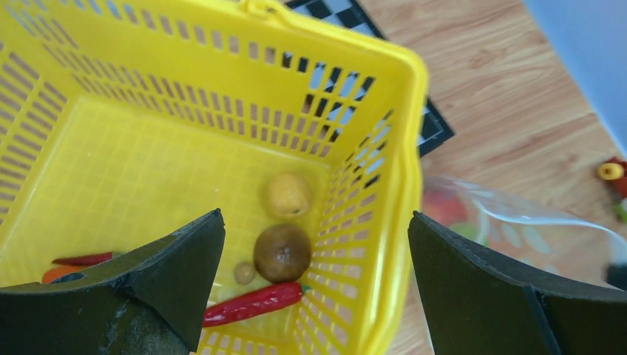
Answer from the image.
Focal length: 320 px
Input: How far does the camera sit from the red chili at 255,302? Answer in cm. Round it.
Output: 39 centimetres
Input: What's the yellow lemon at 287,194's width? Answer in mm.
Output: 56 millimetres
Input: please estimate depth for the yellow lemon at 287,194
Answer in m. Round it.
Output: 0.40 metres
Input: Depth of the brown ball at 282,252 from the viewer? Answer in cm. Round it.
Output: 41 centimetres
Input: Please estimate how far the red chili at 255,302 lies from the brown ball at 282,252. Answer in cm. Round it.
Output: 7 centimetres
